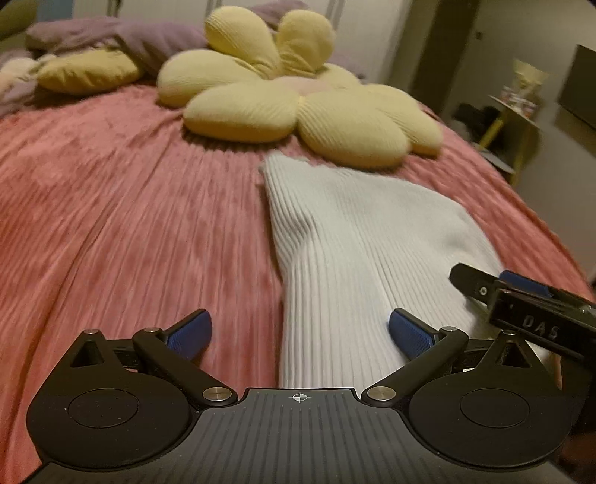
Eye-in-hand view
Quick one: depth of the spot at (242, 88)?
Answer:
0.324 meters
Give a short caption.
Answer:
Robot gripper reaching toward a bedspread
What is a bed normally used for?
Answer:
sleeping or resting
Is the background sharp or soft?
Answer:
somewhat soft
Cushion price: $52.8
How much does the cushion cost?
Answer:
$52.8
